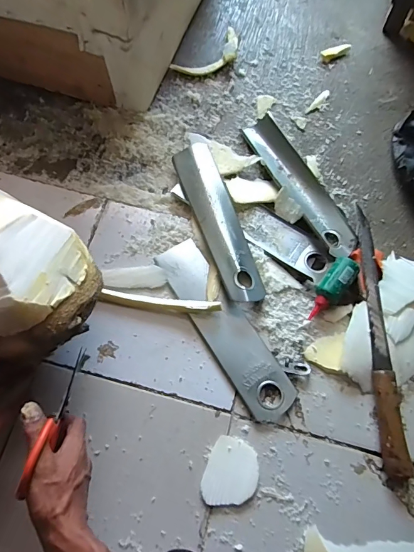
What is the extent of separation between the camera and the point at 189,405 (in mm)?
576

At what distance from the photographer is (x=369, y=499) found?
54.2 cm

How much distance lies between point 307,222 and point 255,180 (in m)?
0.127

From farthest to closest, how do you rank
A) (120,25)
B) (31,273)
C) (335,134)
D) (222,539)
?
(335,134) → (120,25) → (222,539) → (31,273)

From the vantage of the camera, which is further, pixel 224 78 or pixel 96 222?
pixel 224 78

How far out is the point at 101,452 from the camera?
0.548 m

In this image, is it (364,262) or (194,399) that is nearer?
(194,399)

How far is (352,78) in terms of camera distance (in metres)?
0.819

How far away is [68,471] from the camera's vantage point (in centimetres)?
40.6

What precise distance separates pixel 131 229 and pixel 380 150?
49.8 centimetres

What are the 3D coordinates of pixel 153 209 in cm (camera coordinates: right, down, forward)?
(-9.4, -11.6, 68.7)

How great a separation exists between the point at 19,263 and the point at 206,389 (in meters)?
0.314

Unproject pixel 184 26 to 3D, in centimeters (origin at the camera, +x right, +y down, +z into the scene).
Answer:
(-4.7, -51.7, 81.0)

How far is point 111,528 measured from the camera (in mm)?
515

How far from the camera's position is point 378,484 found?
0.549 metres

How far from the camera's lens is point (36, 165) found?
0.718m

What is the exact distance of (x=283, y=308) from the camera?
63.2 centimetres

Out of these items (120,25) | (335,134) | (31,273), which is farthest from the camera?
(335,134)

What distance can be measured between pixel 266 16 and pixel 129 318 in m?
0.738

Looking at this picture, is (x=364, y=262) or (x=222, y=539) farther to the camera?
(x=364, y=262)

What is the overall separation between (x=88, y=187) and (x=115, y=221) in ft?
0.305

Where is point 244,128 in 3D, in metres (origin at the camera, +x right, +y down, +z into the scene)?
(0.072, -0.285, 0.761)

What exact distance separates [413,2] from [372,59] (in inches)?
5.24
